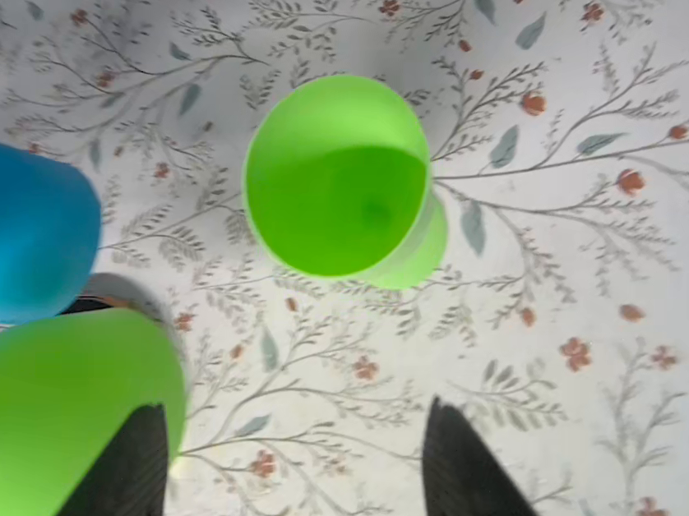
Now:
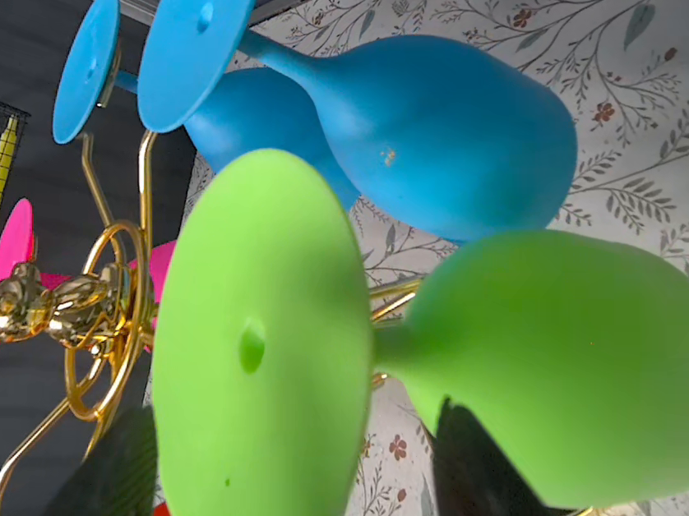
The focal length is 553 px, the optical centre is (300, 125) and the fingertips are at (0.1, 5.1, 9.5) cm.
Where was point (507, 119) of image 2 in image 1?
[35, 212]
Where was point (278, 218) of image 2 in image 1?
out of view
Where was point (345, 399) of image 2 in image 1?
out of view
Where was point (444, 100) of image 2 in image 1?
out of view
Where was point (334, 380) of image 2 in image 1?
out of view
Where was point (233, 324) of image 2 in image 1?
out of view
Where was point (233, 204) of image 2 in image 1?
out of view
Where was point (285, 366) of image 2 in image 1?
out of view
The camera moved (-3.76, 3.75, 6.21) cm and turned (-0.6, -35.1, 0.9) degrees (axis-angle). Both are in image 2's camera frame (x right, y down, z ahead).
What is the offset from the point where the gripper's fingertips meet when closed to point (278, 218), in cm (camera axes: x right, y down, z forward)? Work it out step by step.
In image 1: out of view, so can't triangulate
Estimated depth: about 11.1 cm
Right of the camera: about -0.4 cm
Down from the camera: about 1.7 cm
From the fingertips = (right, down, depth) - fingertips = (-0.4, 1.7, 11.1) - (0.1, 5.1, 9.5) = (-0.5, -3.4, 1.6) cm
Between the fingers? no
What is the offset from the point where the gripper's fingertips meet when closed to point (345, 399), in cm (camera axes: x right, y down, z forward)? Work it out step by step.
In image 1: out of view, so can't triangulate
Estimated depth: about 8.5 cm
Right of the camera: about 0.7 cm
Down from the camera: about 3.9 cm
From the fingertips = (right, down, depth) - fingertips = (0.7, 3.9, 8.5) - (0.1, 5.1, 9.5) = (0.6, -1.2, -1.0) cm
Between the fingers? maybe
